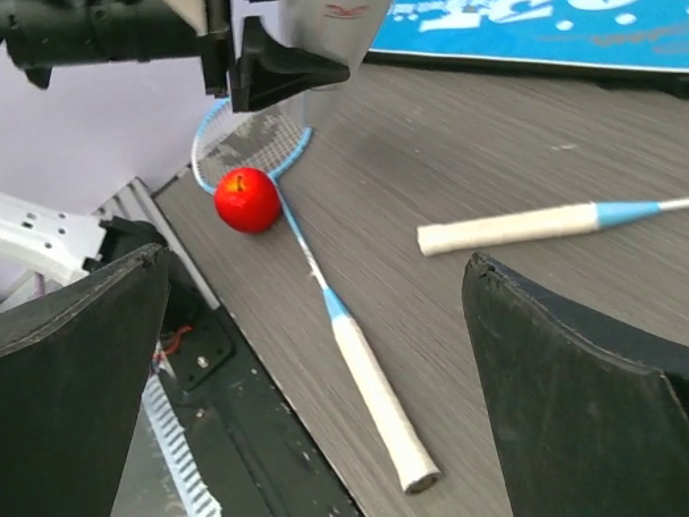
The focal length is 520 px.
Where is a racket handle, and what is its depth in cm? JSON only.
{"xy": [415, 467], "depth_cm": 38.3}
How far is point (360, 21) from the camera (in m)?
0.284
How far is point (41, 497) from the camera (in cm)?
8.4
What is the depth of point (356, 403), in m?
0.458
